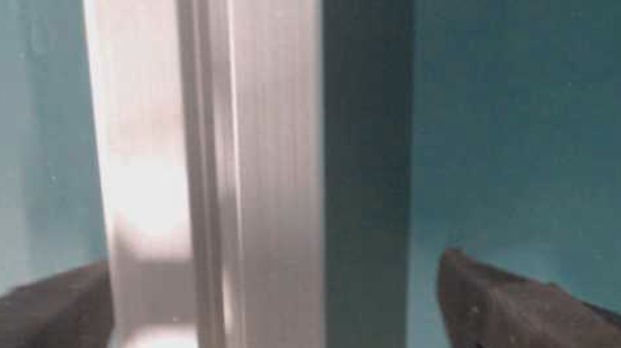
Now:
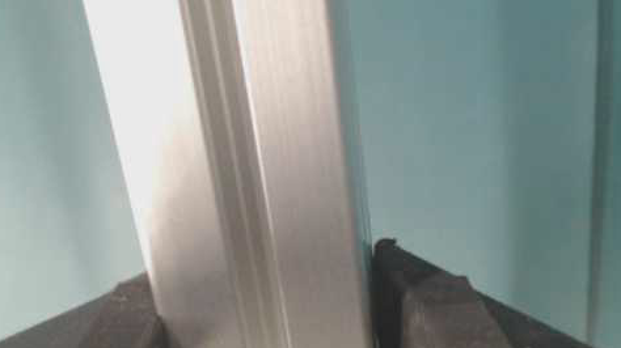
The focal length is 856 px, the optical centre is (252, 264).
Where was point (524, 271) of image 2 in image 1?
out of view
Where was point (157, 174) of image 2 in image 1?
moved
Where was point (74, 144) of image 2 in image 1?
out of view
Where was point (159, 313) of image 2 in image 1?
moved
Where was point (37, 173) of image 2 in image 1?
out of view
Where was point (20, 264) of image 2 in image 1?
out of view
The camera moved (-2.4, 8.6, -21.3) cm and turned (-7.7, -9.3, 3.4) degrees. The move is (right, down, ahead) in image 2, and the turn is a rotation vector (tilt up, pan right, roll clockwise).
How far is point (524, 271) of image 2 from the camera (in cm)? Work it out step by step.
Same point in image 1: out of view, so can't triangulate
Estimated depth ≈ 42.5 cm
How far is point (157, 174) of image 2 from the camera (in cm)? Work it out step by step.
Same point in image 1: it moved, so can't triangulate
Estimated depth ≈ 11.4 cm
